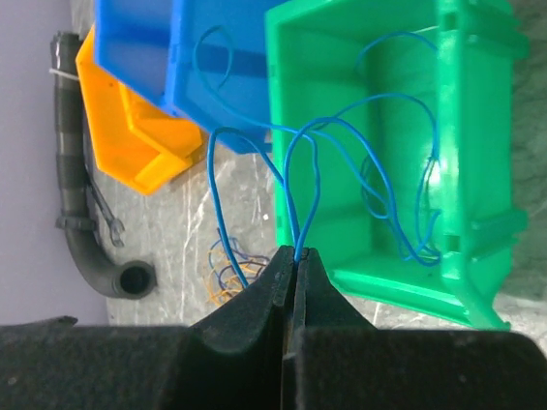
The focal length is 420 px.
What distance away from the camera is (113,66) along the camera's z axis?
1.245 ft

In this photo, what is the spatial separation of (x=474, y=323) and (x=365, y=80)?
0.558 feet

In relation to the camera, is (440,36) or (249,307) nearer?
(249,307)

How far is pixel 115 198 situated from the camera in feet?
2.315

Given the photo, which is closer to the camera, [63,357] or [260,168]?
[63,357]

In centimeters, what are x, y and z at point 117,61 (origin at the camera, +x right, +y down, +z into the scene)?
(-13.5, -12.6, 37.9)

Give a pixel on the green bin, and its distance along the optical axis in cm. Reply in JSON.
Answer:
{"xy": [478, 145], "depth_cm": 17.3}

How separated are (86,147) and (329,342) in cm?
81.7

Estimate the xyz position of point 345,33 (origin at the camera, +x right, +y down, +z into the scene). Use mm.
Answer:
(44, -105, 252)

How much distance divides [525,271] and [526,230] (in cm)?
2.3

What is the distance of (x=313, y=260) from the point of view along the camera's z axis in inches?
4.87

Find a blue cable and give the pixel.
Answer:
[309,163]

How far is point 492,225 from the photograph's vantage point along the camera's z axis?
0.573 ft

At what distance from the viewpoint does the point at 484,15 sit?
0.532ft

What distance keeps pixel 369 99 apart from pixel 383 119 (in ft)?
0.055

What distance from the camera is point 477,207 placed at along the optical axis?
0.171 m

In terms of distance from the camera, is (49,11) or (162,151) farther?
(49,11)

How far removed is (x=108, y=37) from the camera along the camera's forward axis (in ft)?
1.205

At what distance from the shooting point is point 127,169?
0.516 metres
